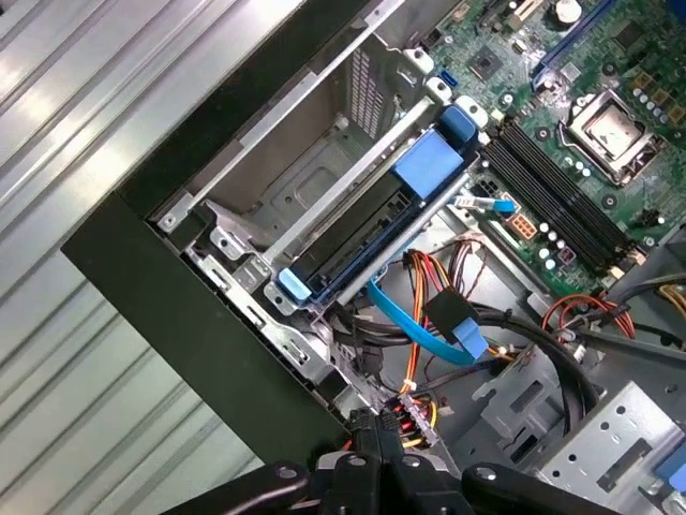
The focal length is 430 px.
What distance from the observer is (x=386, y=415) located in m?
0.152

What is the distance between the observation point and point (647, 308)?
0.341 meters

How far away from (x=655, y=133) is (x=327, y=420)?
343 mm

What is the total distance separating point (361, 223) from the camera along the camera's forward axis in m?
0.198

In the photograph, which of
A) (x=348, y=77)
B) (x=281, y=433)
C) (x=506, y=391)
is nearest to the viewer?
(x=281, y=433)

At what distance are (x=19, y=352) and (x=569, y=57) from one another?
51.5 centimetres

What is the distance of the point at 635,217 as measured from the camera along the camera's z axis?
33.3cm

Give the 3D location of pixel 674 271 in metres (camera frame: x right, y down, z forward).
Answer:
(0.270, 0.008, 0.341)

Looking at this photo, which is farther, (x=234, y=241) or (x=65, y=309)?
(x=65, y=309)

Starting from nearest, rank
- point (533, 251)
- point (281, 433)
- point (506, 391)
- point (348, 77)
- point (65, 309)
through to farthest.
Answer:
point (281, 433), point (348, 77), point (506, 391), point (533, 251), point (65, 309)

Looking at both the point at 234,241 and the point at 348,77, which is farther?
the point at 348,77

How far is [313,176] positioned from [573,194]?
0.677 feet

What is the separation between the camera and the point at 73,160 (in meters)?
0.357

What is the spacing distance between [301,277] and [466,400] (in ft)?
0.699

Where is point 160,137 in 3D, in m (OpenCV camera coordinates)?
(-0.154, -0.105, 0.356)

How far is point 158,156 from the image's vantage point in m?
0.179

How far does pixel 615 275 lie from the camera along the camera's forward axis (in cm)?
31.1

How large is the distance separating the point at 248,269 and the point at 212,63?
0.243m

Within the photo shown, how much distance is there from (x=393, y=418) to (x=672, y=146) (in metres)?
0.340

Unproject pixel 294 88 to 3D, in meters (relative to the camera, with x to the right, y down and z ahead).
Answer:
(-0.021, -0.076, 0.185)

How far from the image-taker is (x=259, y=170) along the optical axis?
28.8cm

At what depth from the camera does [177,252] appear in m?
0.182

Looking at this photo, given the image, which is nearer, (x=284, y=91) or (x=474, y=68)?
(x=284, y=91)
